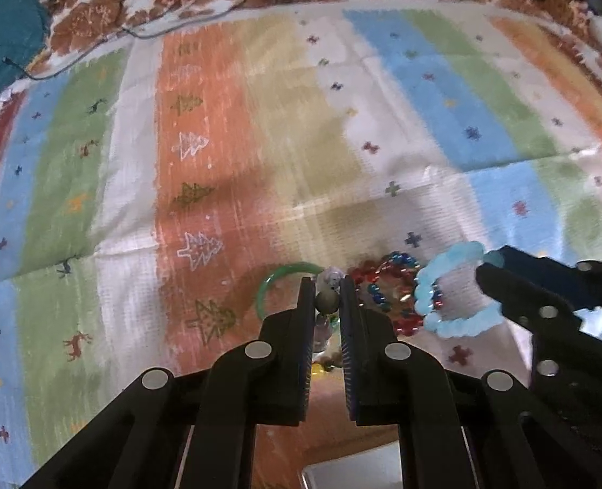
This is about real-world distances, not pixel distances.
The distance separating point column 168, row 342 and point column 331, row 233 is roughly 0.173 m.
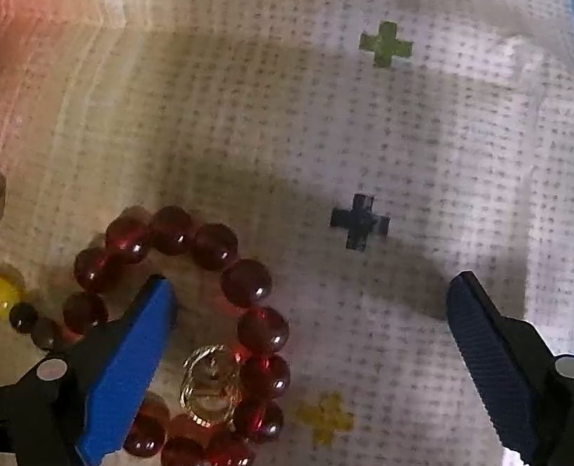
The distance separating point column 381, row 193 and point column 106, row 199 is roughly 0.081 m.
